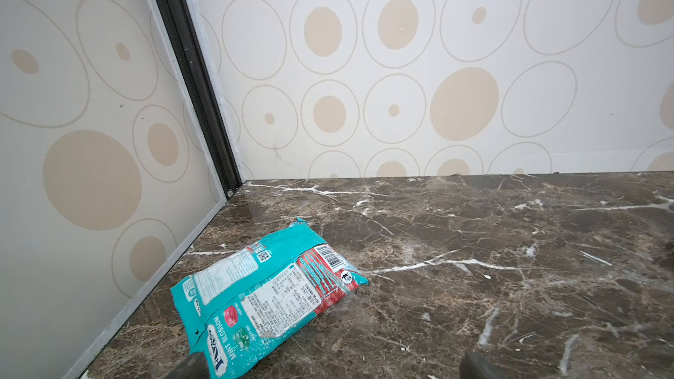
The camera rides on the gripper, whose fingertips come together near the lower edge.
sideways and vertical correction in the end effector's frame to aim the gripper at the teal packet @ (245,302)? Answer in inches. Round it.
3 inches to the left and 3 inches down
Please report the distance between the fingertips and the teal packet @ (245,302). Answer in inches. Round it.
6 inches
